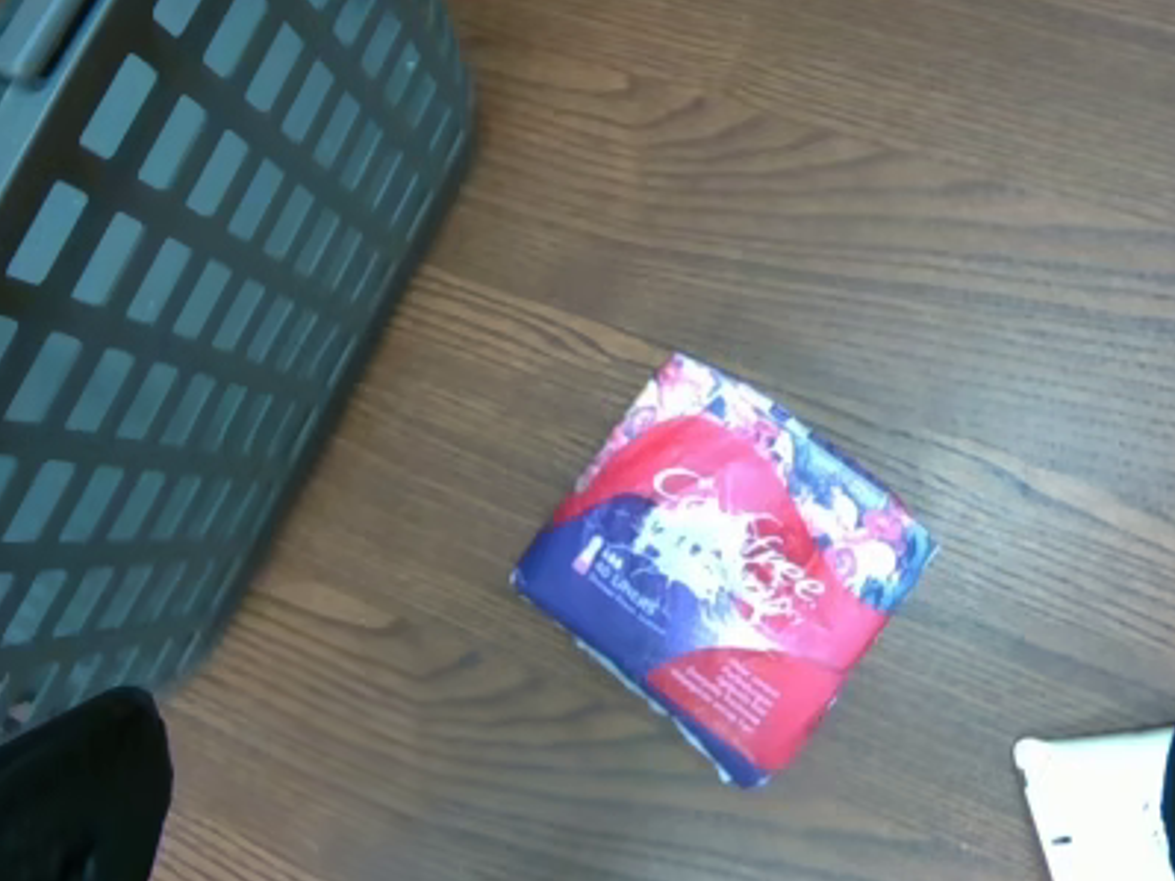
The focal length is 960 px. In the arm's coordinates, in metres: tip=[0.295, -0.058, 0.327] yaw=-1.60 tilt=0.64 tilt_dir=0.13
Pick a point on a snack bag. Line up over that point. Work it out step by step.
Snack bag: pixel (722, 564)
Where the gripper would land: (729, 618)
Gap right in the picture ≈ -0.003 m
Gap up in the picture ≈ 0.020 m
Picture right, in the arm's axes = (cos(yaw), sin(yaw)) = (cos(-1.60), sin(-1.60)) = (-0.029, -1.000)
Picture up, in the arm's axes = (-sin(yaw), cos(yaw)) = (1.000, -0.029)
Move = gap right * picture right + gap up * picture up = -0.003 * (-0.029, -1.000) + 0.020 * (1.000, -0.029) = (0.020, 0.002) m
Goal = tip + move = (0.295, -0.058) + (0.020, 0.002) = (0.315, -0.056) m
Length of the move = sqrt(0.020^2 + 0.002^2) = 0.02010 m
Lined up before the move (within 0.02 m)? 0.02010 >= 0.02, so no
